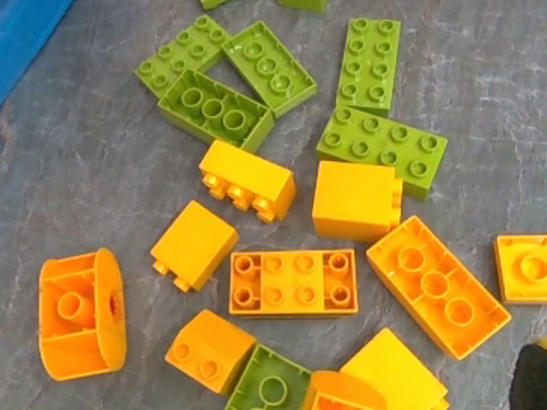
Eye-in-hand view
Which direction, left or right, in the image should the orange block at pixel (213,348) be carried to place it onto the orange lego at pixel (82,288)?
left
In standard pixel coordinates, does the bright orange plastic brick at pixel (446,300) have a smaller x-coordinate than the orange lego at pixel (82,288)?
no
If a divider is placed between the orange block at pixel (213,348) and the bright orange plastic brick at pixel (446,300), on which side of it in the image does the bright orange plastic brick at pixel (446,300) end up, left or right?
right
